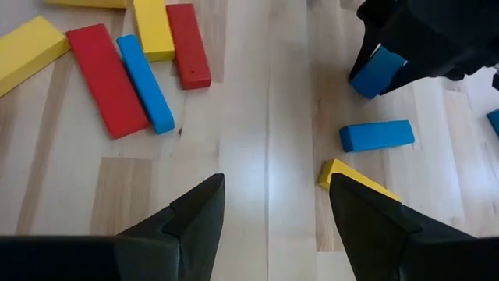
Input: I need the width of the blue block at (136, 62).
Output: 1.6 cm
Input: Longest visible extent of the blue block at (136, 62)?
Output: 7.9 cm
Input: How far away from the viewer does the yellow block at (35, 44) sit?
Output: 18.2 cm
